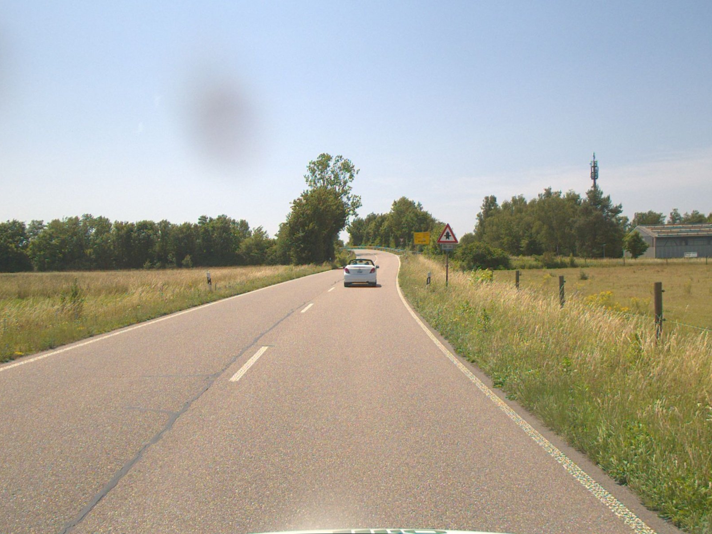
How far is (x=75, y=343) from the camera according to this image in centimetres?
1317

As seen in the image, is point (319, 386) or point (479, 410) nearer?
point (479, 410)

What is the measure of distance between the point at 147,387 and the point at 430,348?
5.65 meters

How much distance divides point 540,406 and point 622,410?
1.21 m

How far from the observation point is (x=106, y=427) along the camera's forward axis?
21.6ft

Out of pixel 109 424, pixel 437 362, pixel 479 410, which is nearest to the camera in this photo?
pixel 109 424

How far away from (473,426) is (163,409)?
3136 mm

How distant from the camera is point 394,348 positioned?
12.8 metres

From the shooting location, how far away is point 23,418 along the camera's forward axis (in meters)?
7.00

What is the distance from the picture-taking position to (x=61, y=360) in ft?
35.8

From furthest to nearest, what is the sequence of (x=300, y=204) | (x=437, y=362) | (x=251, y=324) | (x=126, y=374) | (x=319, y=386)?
1. (x=300, y=204)
2. (x=251, y=324)
3. (x=437, y=362)
4. (x=126, y=374)
5. (x=319, y=386)

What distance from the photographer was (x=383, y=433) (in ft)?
21.4

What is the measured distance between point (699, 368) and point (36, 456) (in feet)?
23.1

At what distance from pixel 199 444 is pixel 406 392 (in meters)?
3.12

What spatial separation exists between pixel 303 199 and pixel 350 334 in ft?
208

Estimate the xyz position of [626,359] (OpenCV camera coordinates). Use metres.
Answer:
(3.25, 1.07, 8.67)

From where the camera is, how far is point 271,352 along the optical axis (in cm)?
1209

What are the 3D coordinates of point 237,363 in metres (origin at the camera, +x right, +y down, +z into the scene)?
(-1.76, 1.36, 10.62)

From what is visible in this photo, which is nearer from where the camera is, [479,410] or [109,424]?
[109,424]

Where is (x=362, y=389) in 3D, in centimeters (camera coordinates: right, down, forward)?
(8, 142, 879)

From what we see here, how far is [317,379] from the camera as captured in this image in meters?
9.42

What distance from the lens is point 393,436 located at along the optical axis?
6.43 m

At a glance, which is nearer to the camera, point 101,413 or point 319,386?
point 101,413
